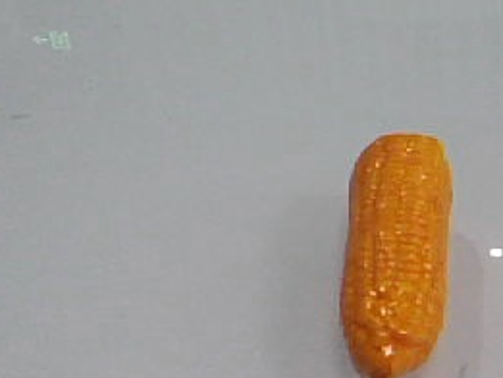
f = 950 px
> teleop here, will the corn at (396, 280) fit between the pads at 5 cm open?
yes
